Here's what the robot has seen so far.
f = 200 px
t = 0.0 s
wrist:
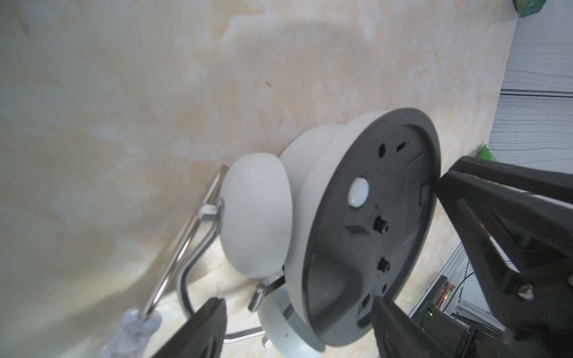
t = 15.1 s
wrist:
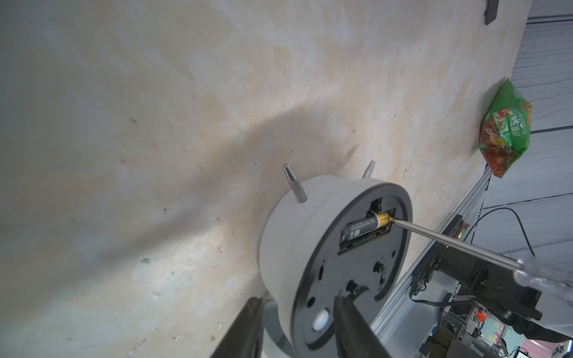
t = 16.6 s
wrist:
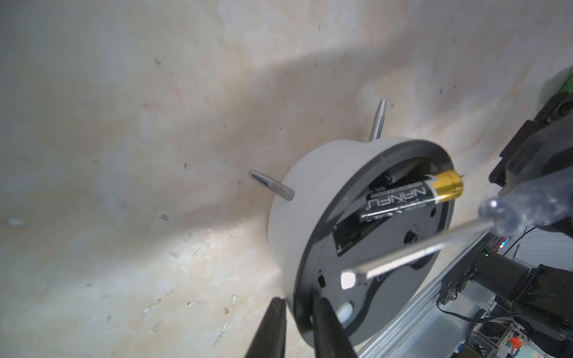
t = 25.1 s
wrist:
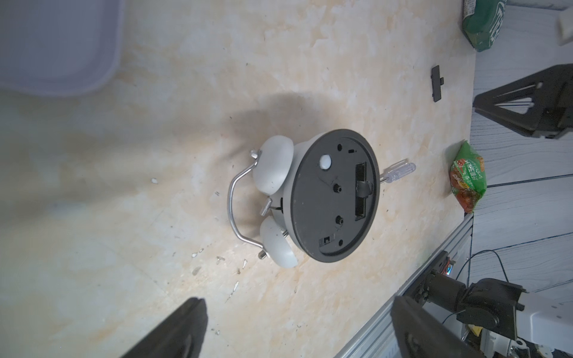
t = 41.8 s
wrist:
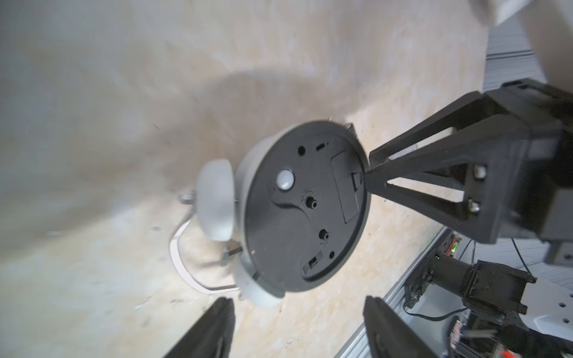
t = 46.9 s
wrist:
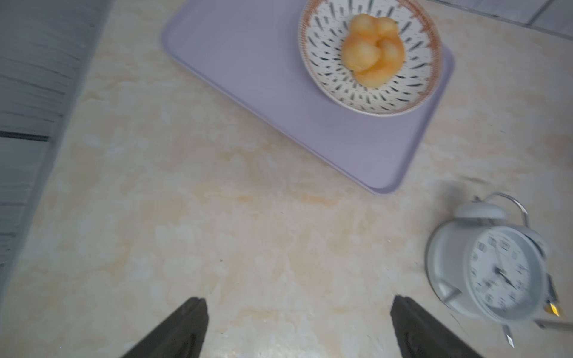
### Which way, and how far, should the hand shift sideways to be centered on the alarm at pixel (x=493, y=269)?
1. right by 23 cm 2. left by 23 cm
1

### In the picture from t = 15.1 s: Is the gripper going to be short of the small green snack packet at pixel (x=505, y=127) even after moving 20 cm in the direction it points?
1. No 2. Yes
2

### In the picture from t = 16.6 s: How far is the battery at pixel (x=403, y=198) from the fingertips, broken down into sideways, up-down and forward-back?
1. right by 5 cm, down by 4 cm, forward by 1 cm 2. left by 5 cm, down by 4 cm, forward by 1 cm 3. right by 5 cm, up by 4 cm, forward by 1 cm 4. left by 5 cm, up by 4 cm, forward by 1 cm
3

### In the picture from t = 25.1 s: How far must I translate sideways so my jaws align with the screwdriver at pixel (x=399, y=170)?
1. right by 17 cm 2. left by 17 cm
1

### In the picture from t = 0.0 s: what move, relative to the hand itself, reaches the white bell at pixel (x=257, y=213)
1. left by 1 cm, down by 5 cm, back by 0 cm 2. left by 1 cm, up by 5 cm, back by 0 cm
2

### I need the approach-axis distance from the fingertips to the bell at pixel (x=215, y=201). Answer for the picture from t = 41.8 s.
2 cm

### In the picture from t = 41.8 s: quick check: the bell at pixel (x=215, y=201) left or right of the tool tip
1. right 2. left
2

